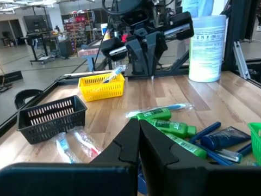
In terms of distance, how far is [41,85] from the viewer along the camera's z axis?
10.996ft

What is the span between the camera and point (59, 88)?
74.6 centimetres

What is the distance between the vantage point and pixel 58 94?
689 millimetres

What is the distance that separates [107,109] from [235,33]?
1.797ft

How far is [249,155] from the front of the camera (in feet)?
1.00

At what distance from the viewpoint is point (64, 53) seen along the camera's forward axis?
181.91 inches

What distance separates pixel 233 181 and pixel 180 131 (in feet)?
1.09

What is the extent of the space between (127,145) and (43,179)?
4.0 cm

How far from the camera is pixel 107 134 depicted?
1.327ft

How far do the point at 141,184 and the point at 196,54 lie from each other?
50.6cm

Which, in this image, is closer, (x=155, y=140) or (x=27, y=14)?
(x=155, y=140)

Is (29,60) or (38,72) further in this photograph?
(29,60)

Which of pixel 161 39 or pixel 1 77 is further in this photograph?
pixel 1 77

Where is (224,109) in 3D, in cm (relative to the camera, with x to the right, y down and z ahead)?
(23.9, 2.9, 46.0)

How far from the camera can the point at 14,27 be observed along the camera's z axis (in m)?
4.37

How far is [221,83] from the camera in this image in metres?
0.62

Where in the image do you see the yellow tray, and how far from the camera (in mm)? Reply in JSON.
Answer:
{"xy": [101, 88], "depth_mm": 568}

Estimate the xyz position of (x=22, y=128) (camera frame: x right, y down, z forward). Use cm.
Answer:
(-22.8, 6.5, 35.6)
